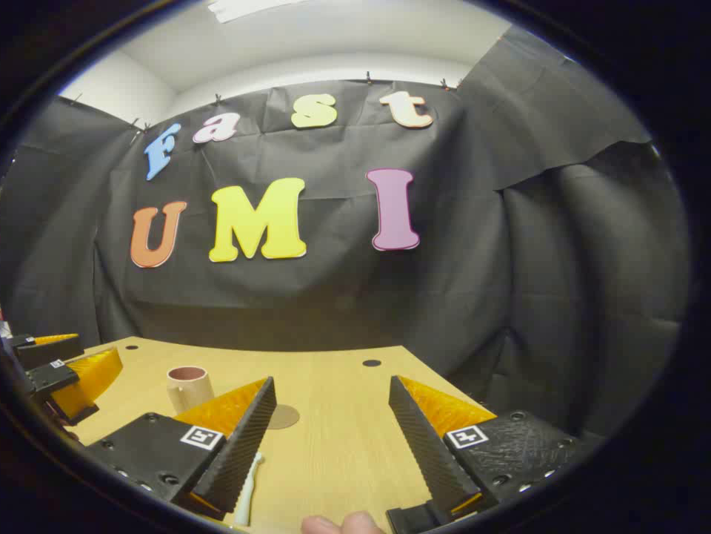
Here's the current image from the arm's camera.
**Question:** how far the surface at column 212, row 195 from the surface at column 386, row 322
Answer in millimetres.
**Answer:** 859 mm

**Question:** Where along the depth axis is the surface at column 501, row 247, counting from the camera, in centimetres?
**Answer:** 75.7 cm

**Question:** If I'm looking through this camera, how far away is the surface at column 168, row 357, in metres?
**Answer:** 0.550 m

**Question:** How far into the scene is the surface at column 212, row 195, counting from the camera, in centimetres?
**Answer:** 78.1 cm

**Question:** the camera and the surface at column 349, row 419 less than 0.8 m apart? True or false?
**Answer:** true

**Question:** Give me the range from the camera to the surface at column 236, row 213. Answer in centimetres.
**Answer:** 77.4 cm

